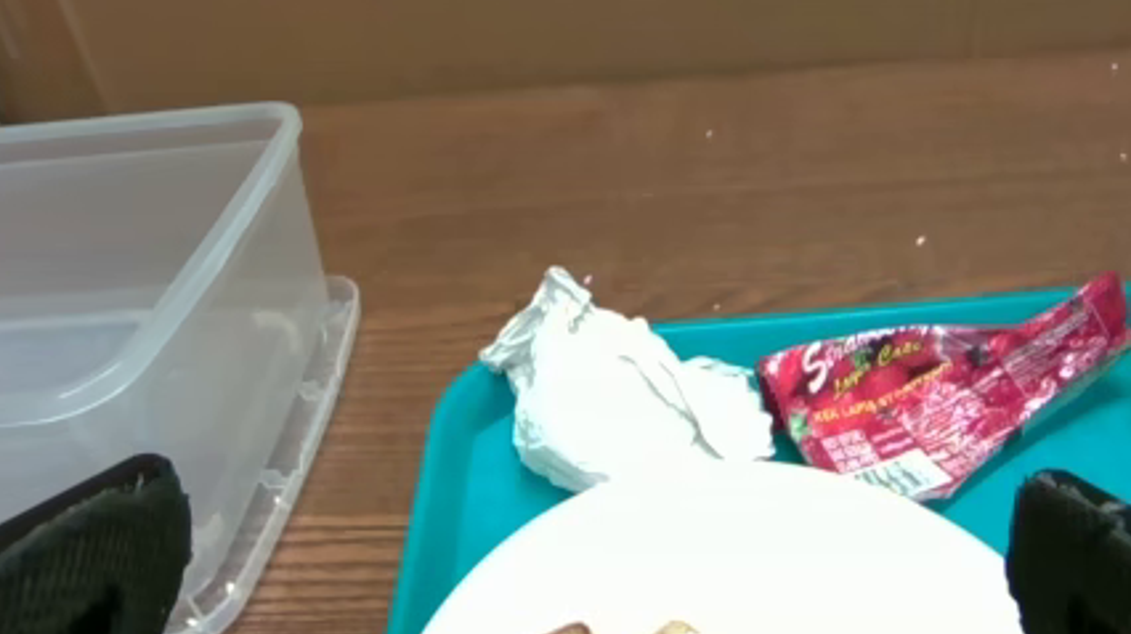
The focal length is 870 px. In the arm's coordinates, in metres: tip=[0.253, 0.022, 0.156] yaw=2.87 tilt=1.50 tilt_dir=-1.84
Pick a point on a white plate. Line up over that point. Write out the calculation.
White plate: pixel (768, 553)
Spot straight below the gripper: below the picture
Error right in the picture ≈ 0.038 m
Error up in the picture ≈ 0.104 m
Picture right, in the arm's axes = (cos(yaw), sin(yaw)) = (cos(2.87), sin(2.87)) = (-0.963, 0.268)
Picture up, in the arm's axes = (-sin(yaw), cos(yaw)) = (-0.268, -0.963)
Move = error right × picture right + error up × picture up = 0.038 × (-0.963, 0.268) + 0.104 × (-0.268, -0.963) = (-0.064, -0.090) m
Goal = tip + move = (0.253, 0.022) + (-0.064, -0.090) = (0.189, -0.068) m
Distance to move = √((-0.064)² + (-0.090)²) = 0.110 m
Lined up to begin with (within 0.02 m)? 0.110 ≥ 0.02, so no
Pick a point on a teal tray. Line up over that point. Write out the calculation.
Teal tray: pixel (1121, 436)
Spot straight below the gripper: below the picture
Error right in the picture ≈ 0.169 m
Error up in the picture ≈ 0.153 m
Picture right, in the arm's axes = (cos(yaw), sin(yaw)) = (cos(2.87), sin(2.87)) = (-0.963, 0.268)
Picture up, in the arm's axes = (-sin(yaw), cos(yaw)) = (-0.268, -0.963)
Move = error right × picture right + error up × picture up = 0.169 × (-0.963, 0.268) + 0.153 × (-0.268, -0.963) = (-0.204, -0.102) m
Goal = tip + move = (0.253, 0.022) + (-0.204, -0.102) = (0.049, -0.080) m
Distance to move = √((-0.204)² + (-0.102)²) = 0.228 m
Lined up to begin with (within 0.02 m)? 0.228 ≥ 0.02, so no
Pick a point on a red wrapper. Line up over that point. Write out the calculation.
Red wrapper: pixel (904, 404)
Spot straight below the gripper: below the picture
Error right in the picture ≈ 0.094 m
Error up in the picture ≈ 0.161 m
Picture right, in the arm's axes = (cos(yaw), sin(yaw)) = (cos(2.87), sin(2.87)) = (-0.963, 0.268)
Picture up, in the arm's axes = (-sin(yaw), cos(yaw)) = (-0.268, -0.963)
Move = error right × picture right + error up × picture up = 0.094 × (-0.963, 0.268) + 0.161 × (-0.268, -0.963) = (-0.134, -0.130) m
Goal = tip + move = (0.253, 0.022) + (-0.134, -0.130) = (0.119, -0.108) m
Distance to move = √((-0.134)² + (-0.130)²) = 0.187 m
Lined up to begin with (within 0.02 m)? 0.187 ≥ 0.02, so no
